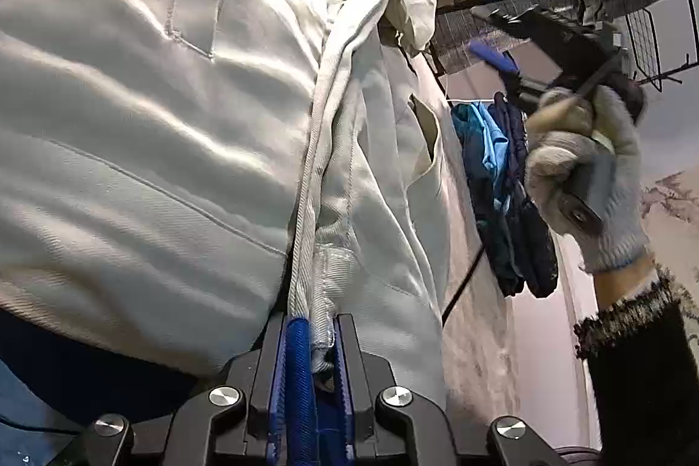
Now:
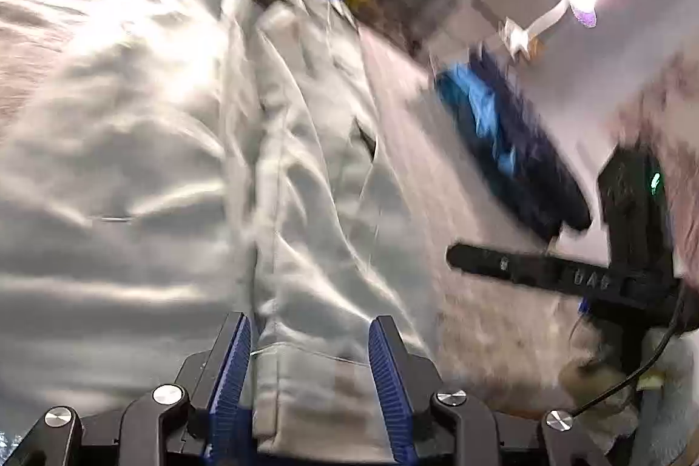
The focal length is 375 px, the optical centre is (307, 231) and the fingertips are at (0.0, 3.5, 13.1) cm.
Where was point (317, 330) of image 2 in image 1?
[378, 250]
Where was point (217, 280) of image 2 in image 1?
[286, 164]
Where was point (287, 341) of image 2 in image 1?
[353, 250]
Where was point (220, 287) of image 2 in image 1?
[288, 174]
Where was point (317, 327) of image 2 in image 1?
[379, 247]
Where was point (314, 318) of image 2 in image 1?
[381, 236]
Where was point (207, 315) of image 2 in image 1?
[268, 196]
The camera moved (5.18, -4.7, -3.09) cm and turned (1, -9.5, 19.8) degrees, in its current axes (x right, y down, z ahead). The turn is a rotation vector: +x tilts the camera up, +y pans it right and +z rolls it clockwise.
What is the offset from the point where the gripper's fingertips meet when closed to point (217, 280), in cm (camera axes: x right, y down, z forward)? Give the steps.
Match in image 1: (286, 164)
Lens distortion: small
With the camera's turn undone = (286, 164) rotated by (-1, 9.5, -19.8) degrees = (327, 171)
Parallax in x = 327 − 217 = 110 px
Pixels from centre = 327 − 307 = 20 px
Depth = (focal length × move right − pixels from centre × move ahead) / parallax = (375 × 5.18 − 20 × (-3.09)) / 110 = (1942.5 − (-61.8)) / 110 = 2004.3 / 110 = 18.2 cm
Right of the camera = (x − centre x) × depth / focal length = (217 − 307) × 18.2 / 375 = -4.4 cm
Down from the camera = (y − centre y) × depth / focal length = (280 − 231) × 18.2 / 375 = 2.4 cm
From the fingertips = (right, down, depth) − fingertips = (-4.4, 2.4, 18.2) − (0.0, 3.5, 13.1) = (-4.4, -1.1, 5.1) cm
If I closed now, would that point be between the fingertips? no
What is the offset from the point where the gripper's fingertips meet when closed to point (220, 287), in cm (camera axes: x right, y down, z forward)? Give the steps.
Match in image 1: (288, 174)
Lens distortion: small
With the camera's turn undone = (288, 174) rotated by (-1, 9.5, -19.8) degrees = (332, 180)
Parallax in x = 332 − 220 = 112 px
Pixels from centre = 332 − 307 = 25 px
Depth = (focal length × move right − pixels from centre × move ahead) / parallax = (375 × 5.18 − 25 × (-3.09)) / 112 = (1942.5 − (-77.25)) / 112 = 2019.75 / 112 = 18.0 cm
Right of the camera ≈ -4.3 cm
Down from the camera ≈ 2.8 cm
From the fingertips = (right, down, depth) − fingertips = (-4.3, 2.8, 18.0) − (0.0, 3.5, 13.1) = (-4.3, -0.7, 4.9) cm
If I closed now, would that point be between the fingertips? no
